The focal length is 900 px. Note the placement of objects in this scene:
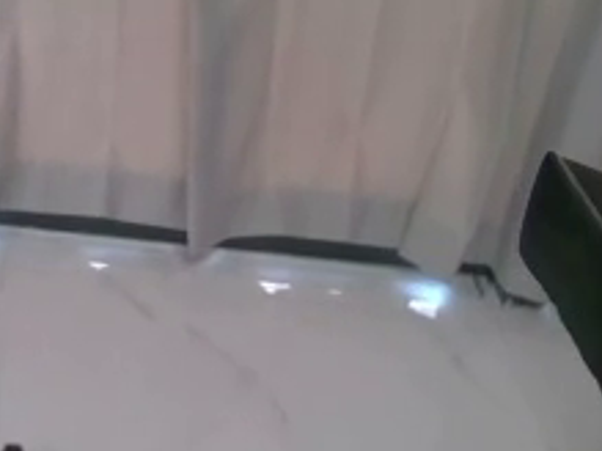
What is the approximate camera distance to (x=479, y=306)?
5.134 feet

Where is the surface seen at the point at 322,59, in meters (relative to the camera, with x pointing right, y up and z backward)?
(0.029, 0.263, -1.443)

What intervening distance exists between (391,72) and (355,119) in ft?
0.315

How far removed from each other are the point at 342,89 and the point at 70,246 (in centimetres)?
52.2

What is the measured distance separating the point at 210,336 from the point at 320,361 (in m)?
0.166

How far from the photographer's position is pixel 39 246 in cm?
146.6

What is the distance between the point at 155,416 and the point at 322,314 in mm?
377

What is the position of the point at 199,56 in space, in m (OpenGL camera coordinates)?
(-0.158, 0.258, -1.358)

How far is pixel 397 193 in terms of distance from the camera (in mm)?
1576

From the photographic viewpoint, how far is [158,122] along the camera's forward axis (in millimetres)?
1468

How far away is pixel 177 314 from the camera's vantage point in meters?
1.384

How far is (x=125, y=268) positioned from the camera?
1.460 metres

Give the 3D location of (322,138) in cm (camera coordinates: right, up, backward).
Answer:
(3.0, 14.3, -151.7)

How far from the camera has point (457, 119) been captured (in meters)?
1.491

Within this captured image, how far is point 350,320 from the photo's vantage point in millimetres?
1461

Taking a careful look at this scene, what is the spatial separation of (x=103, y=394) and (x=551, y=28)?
84.0 cm

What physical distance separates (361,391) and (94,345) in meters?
0.387

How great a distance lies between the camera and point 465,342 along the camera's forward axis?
1471mm
